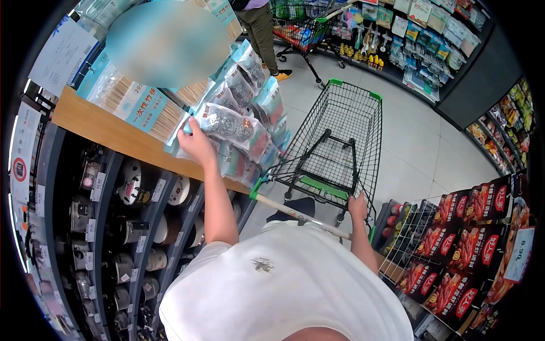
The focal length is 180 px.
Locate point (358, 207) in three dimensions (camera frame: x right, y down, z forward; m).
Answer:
(0.320, 0.130, 0.604)

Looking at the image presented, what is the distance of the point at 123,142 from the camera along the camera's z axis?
1.129 feet

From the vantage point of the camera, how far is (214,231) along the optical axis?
414 mm

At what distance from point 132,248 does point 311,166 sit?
123.1 cm

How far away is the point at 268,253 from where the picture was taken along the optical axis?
0.932 ft

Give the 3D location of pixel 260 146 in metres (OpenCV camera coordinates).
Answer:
(-0.065, -0.131, 0.849)

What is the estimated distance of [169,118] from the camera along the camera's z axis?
34.9 centimetres

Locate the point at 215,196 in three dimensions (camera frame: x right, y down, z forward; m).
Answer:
(-0.147, 0.058, 0.422)

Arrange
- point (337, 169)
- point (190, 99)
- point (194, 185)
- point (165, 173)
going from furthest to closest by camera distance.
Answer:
point (337, 169) > point (194, 185) > point (165, 173) > point (190, 99)

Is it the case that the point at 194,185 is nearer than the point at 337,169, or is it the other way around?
the point at 194,185

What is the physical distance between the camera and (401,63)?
127.0 cm

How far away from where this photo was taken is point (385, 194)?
138.2 cm

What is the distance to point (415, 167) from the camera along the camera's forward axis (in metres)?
1.341

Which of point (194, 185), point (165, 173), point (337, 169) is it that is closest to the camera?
point (165, 173)

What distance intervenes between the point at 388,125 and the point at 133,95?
6.209ft

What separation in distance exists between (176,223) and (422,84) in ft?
8.858

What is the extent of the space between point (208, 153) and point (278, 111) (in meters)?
0.537

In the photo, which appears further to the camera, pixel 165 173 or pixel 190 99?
pixel 165 173

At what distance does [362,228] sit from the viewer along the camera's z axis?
1.768ft

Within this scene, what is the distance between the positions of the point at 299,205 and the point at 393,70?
6.399 feet

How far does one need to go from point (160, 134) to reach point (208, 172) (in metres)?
0.155

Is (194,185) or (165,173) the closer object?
(165,173)

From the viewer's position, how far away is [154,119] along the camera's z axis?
306 millimetres
